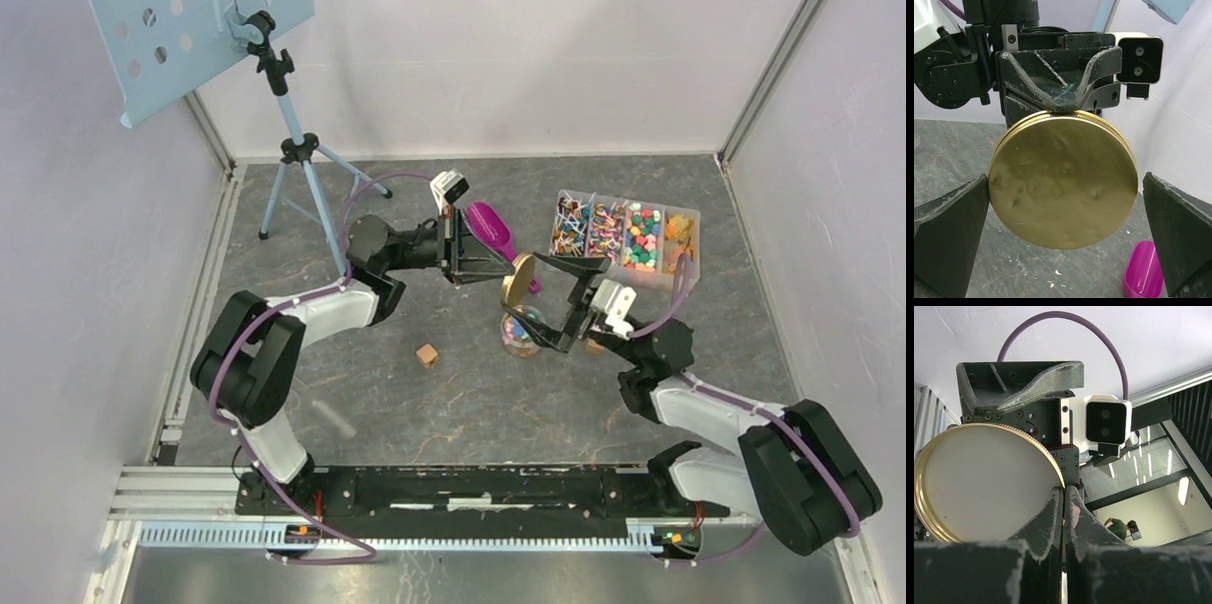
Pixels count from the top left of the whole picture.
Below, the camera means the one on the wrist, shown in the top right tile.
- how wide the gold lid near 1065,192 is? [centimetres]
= 7.7
